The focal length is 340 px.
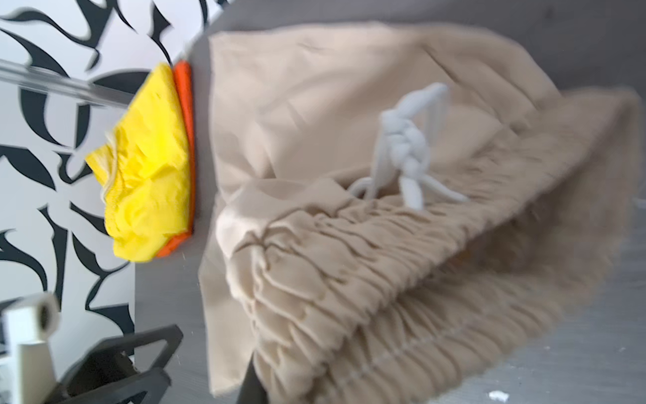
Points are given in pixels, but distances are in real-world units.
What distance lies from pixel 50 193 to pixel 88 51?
0.30 meters

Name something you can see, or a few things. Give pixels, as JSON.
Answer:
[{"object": "knotted white drawstring", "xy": [410, 144]}]

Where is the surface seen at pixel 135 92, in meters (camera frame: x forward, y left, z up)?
(0.809, 0.485, 0.265)

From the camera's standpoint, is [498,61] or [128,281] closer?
[498,61]

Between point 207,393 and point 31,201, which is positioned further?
point 31,201

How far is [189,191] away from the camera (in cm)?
54.1

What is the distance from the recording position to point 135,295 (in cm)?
72.3

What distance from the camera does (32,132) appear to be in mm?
680

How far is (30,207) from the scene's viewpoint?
664 mm

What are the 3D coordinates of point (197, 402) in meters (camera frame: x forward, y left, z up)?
(0.524, 0.196, -0.287)

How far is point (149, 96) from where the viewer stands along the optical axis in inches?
23.03

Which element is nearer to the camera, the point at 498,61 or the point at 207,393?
the point at 498,61

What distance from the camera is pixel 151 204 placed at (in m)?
0.55

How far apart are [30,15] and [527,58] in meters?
0.76

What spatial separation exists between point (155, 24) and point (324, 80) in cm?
44.9

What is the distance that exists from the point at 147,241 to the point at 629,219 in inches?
24.11

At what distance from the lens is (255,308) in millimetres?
83

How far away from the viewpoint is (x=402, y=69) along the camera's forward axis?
0.29 metres
